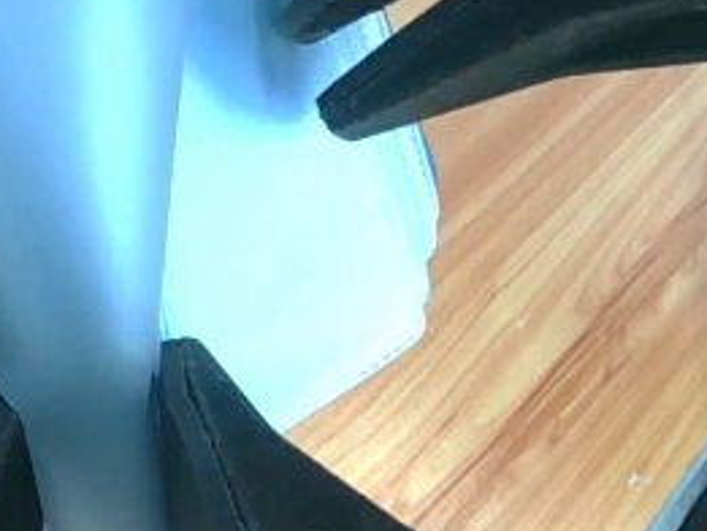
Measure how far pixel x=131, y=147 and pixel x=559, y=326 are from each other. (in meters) ~0.168 m
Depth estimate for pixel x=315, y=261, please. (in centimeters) ~15.9 cm
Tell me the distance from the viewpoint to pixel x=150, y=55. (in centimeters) ~12.1 cm
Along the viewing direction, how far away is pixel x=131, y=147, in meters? ~0.121 m
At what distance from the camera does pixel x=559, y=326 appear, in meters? ~0.274 m
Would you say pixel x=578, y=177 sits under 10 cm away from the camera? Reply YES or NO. NO
